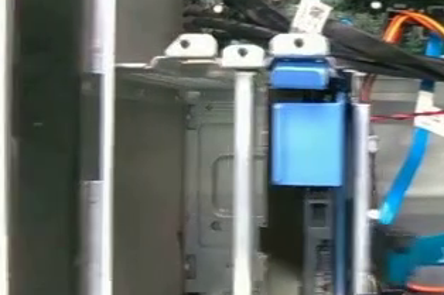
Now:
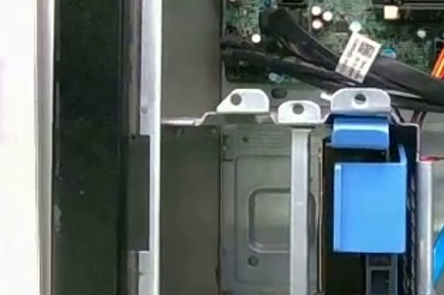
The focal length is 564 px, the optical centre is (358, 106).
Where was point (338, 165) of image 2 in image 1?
[278, 105]
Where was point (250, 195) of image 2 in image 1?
[214, 162]
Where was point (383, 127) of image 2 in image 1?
[321, 69]
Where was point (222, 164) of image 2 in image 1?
[186, 132]
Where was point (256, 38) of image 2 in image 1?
[218, 9]
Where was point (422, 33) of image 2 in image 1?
[376, 4]
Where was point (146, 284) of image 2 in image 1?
[96, 212]
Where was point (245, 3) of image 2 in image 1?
out of view
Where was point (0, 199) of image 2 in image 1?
out of view
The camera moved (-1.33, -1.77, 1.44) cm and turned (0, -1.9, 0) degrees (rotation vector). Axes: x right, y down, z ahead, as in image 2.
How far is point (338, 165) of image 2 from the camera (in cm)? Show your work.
Match in image 1: (278, 105)
Lens distortion: small
Corrected for the turn = (278, 105) rotated by (0, 1.9, 0) degrees = (297, 105)
Disparity in y = 105 - 165 = -60 px
Pixels from centre = 105 - 106 = -1 px
Depth = (focal length · move down - pixels from centre · move ahead) / disparity = (564 · (-1.77) - (-1) · 1.44) / (-60) = (-998.28 - (-1.44)) / (-60) = -996.84 / (-60) = 16.6 cm
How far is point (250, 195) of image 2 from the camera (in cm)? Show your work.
Match in image 1: (214, 162)
Lens distortion: small
Corrected for the turn = (214, 162) rotated by (0, 1.9, 0) degrees = (234, 162)
Disparity in y = 162 - 195 = -33 px
Pixels from centre = 162 - 106 = 56 px
Depth = (focal length · move down - pixels from centre · move ahead) / disparity = (564 · (-1.77) - 56 · 1.44) / (-33) = (-998.28 - 80.64) / (-33) = -1078.92 / (-33) = 32.7 cm
